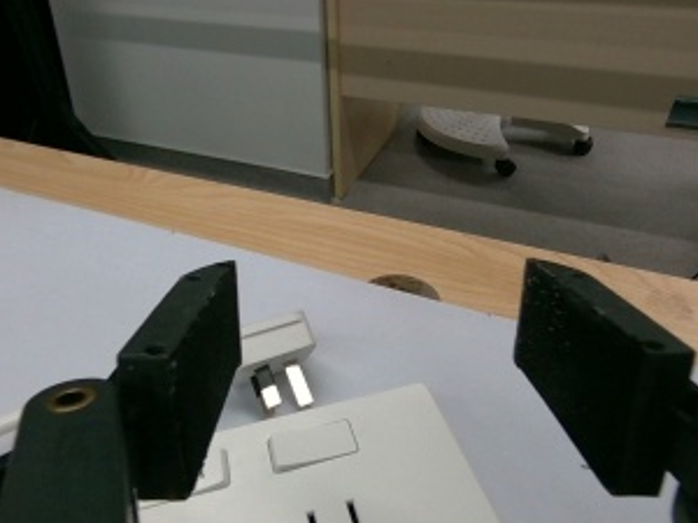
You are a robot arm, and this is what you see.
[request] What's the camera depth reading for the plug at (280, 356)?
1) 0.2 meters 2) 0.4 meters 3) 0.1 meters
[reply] 1
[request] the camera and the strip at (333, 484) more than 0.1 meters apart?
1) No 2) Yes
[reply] 2
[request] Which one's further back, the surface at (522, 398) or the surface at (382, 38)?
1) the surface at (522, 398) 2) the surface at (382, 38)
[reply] 2
